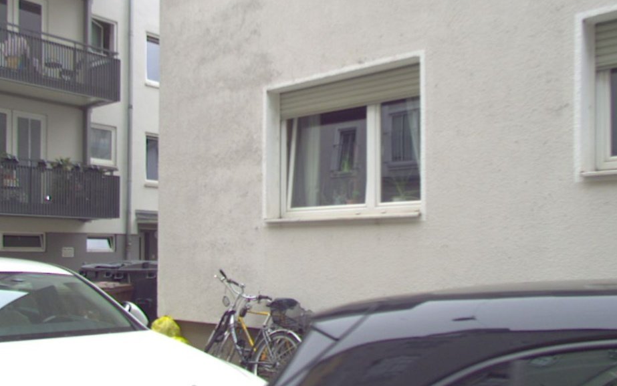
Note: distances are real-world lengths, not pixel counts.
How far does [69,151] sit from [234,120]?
1015 cm

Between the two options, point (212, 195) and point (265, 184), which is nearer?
point (265, 184)

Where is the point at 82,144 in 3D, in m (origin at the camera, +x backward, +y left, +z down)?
(-16.81, 5.76, -1.20)

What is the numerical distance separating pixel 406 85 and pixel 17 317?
403cm

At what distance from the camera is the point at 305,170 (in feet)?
25.8

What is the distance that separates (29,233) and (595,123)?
13.6 meters

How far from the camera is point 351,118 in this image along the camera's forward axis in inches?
410

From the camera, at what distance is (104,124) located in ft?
57.1

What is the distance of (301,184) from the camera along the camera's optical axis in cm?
782

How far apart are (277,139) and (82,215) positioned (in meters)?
8.98

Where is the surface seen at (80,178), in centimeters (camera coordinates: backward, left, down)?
(-1588, 550, -34)

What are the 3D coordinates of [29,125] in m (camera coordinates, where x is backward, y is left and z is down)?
(-15.84, 6.70, -1.57)

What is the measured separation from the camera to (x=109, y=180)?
1566 centimetres

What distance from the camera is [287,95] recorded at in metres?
7.56

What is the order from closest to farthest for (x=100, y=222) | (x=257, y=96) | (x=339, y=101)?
(x=339, y=101) → (x=257, y=96) → (x=100, y=222)

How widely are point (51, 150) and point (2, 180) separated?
8.51ft

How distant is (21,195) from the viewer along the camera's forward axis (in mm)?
13914

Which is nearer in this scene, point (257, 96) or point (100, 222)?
point (257, 96)

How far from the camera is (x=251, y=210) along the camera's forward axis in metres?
7.53

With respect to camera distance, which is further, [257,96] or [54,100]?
[54,100]

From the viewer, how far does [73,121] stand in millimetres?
16697

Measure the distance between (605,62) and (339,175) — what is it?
2831mm

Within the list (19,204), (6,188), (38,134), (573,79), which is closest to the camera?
(573,79)
